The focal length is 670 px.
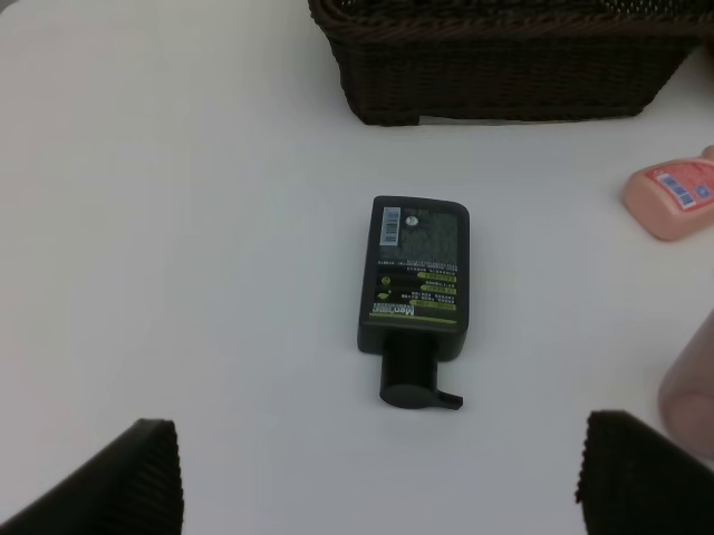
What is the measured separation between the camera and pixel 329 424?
386 mm

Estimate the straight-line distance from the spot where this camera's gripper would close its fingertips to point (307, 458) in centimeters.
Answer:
26.2

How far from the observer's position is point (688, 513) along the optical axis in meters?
0.088

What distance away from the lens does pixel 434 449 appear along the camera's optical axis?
0.379 m

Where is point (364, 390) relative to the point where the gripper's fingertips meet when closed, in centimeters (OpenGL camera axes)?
(-0.2, -4.0, -27.5)

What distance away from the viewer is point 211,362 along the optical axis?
406 millimetres

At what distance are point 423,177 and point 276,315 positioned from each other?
157 millimetres

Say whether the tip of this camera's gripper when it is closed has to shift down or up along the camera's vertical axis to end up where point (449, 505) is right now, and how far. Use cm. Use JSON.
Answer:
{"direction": "down", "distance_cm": 9.4}

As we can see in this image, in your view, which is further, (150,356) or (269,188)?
(269,188)

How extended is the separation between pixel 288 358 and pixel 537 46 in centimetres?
26.5

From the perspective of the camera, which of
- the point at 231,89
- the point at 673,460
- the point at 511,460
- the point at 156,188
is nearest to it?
the point at 673,460

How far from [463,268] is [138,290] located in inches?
8.09

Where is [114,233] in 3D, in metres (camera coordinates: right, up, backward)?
(-0.167, 0.026, -0.458)

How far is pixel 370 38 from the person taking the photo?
434mm

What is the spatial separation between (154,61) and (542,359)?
0.389 m

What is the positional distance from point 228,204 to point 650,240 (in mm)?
295

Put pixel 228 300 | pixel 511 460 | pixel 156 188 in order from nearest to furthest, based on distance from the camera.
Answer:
pixel 511 460 → pixel 228 300 → pixel 156 188

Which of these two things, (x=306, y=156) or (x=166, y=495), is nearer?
(x=166, y=495)

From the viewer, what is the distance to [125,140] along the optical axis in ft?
1.665

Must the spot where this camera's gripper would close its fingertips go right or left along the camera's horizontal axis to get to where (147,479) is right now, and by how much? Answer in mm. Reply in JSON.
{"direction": "left", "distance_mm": 36}

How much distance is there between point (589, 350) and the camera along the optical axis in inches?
16.52

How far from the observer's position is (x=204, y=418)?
0.385 m

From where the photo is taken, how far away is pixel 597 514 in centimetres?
11.6

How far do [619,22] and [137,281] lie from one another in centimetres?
35.2

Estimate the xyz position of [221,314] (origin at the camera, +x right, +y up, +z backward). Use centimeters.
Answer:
(-8.9, -2.7, -42.5)

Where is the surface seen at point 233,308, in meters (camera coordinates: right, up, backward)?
(-0.081, -0.023, -0.428)

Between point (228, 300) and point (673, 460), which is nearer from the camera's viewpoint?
point (673, 460)
